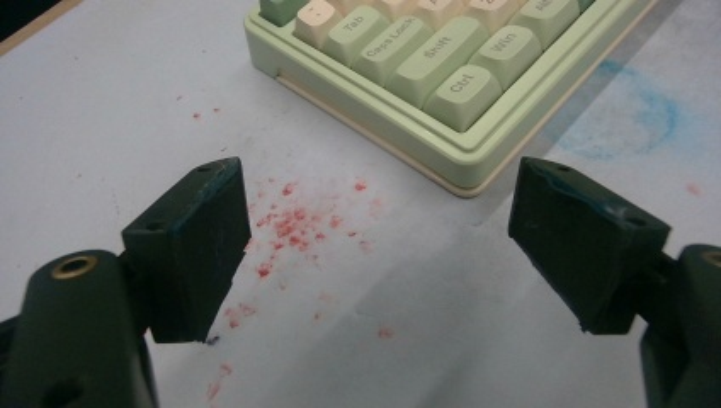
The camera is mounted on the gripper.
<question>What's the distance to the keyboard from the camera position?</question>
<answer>Around 5.2 inches.</answer>
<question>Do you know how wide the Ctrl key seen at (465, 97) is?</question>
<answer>It measures about 0.9 inches.</answer>
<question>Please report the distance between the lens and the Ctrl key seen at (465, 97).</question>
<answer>4.8 inches from the camera.</answer>
